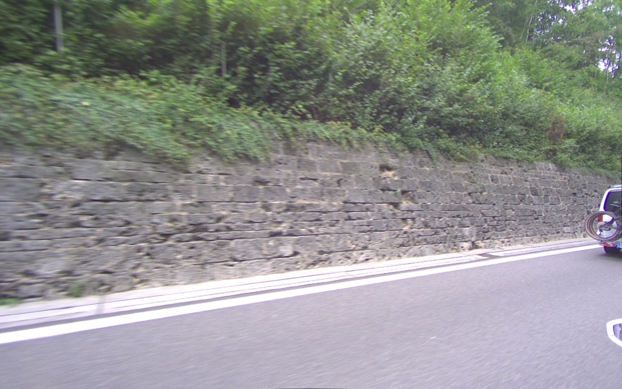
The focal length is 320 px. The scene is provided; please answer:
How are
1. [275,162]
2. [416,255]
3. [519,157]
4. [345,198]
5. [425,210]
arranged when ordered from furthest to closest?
[519,157] → [425,210] → [416,255] → [345,198] → [275,162]

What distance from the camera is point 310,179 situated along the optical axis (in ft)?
22.1

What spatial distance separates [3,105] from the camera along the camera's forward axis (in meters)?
4.44

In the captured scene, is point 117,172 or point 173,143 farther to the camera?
point 173,143

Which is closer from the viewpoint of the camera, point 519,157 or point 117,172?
point 117,172

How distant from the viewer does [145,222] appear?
505 cm

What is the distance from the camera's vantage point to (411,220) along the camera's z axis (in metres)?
8.01

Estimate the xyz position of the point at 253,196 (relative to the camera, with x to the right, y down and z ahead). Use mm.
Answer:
(-1130, 1, 6009)

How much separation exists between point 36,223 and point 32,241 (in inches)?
9.1

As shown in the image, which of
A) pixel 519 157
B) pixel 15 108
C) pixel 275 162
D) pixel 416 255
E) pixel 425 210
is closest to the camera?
pixel 15 108

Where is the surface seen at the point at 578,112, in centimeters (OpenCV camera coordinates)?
(1286, -391, 1545)

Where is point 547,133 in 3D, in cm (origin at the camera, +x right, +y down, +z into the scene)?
(1002, -259, 1364)

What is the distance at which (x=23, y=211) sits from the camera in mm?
4298

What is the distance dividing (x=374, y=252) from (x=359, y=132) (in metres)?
2.77

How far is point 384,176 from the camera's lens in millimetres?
7932

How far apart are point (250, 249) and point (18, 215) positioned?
3241 mm

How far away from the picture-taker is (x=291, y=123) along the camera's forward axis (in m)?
6.79

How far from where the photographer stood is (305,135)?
6.94 metres

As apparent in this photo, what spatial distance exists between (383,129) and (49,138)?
7702 mm

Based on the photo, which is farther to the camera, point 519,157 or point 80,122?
point 519,157

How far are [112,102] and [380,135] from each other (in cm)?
579

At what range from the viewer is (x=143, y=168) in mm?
5163

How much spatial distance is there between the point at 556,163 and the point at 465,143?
19.4 ft
